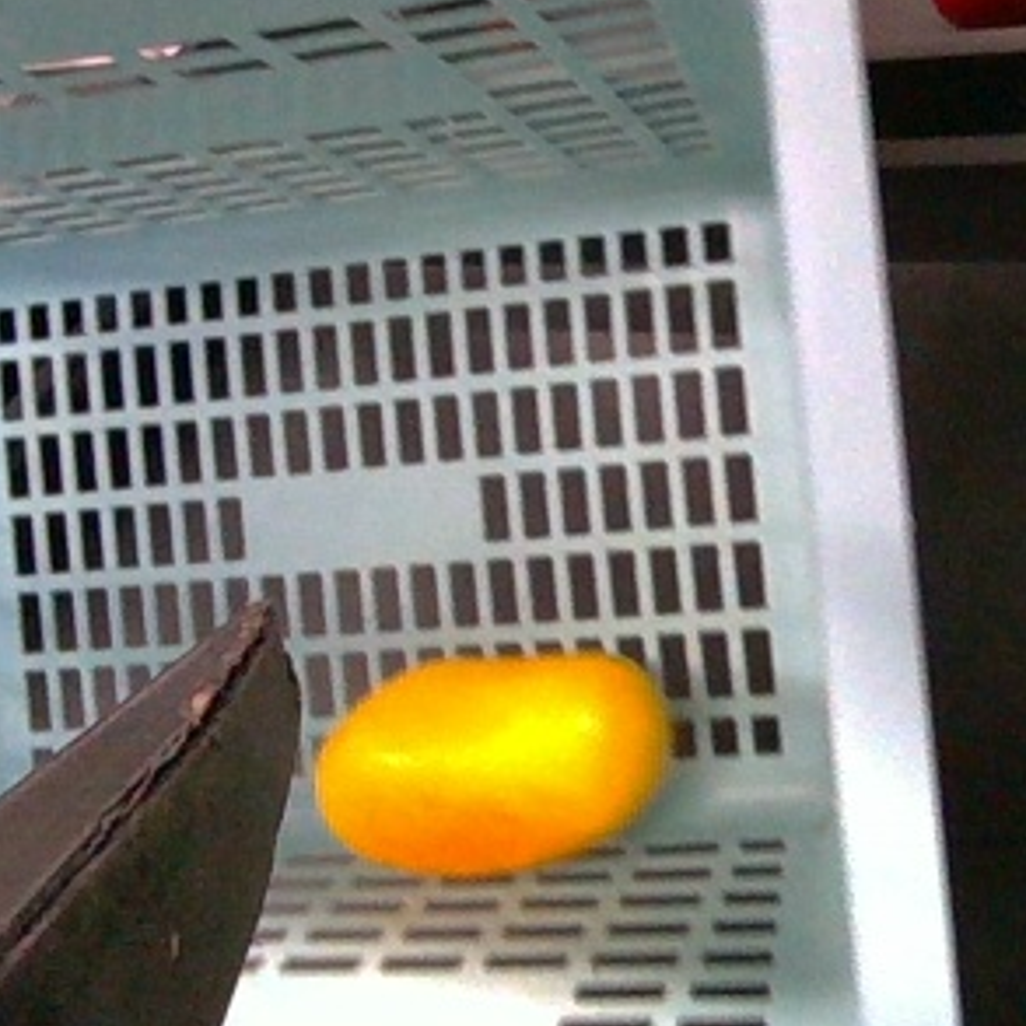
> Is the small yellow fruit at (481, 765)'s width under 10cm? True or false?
true
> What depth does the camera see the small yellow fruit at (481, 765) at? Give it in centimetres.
Around 40cm.
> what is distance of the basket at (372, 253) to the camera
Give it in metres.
It's roughly 0.46m from the lens.
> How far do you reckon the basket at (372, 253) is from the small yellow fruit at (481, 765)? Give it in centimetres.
It's about 17cm.
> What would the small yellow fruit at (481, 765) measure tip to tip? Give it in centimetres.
My estimate is 11cm.
